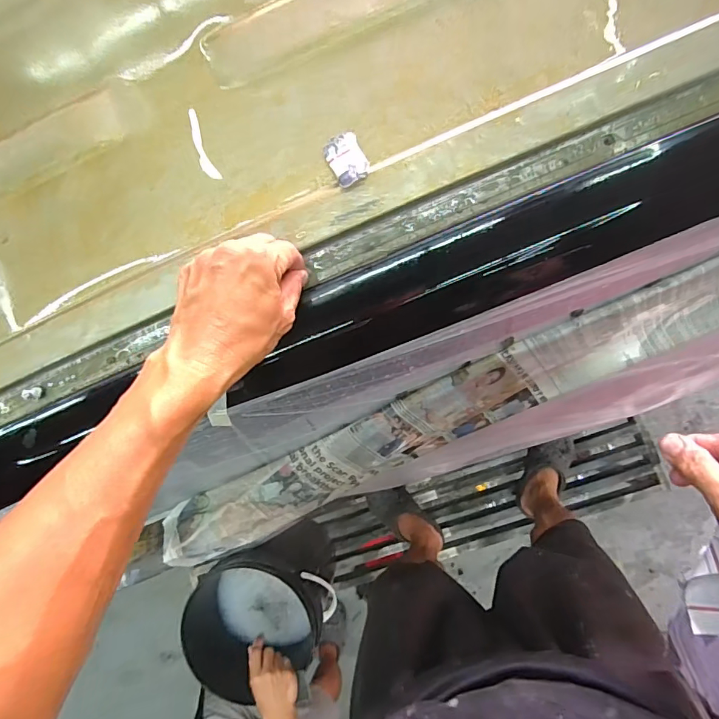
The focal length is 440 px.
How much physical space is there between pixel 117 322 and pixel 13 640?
0.275m

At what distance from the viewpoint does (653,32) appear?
36.2 centimetres

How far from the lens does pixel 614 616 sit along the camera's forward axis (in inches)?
20.95

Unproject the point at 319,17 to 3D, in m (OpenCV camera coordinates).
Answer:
(-0.034, -0.289, 0.375)

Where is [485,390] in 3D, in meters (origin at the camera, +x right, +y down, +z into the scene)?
(0.146, 0.036, 0.514)

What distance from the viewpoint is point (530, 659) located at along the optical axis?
0.456 meters

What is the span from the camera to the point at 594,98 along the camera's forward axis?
36.7 centimetres

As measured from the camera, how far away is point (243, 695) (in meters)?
0.975

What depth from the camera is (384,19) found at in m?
0.373

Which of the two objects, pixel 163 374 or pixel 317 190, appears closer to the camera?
pixel 163 374

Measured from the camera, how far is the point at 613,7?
366mm

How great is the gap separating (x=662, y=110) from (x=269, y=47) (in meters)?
0.339

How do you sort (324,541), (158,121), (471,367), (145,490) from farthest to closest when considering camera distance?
(324,541)
(471,367)
(158,121)
(145,490)

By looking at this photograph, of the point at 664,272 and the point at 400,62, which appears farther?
the point at 664,272

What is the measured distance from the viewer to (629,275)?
1.374 feet

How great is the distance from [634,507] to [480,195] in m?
1.945

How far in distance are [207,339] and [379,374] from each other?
19.6cm

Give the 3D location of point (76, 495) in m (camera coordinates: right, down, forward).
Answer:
(-0.150, 0.072, 0.235)

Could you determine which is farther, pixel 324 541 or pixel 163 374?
pixel 324 541

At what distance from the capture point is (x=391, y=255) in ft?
1.317

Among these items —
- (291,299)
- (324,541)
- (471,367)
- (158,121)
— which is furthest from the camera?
(324,541)

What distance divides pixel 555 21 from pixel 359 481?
541 mm

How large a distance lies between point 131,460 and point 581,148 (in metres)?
0.421
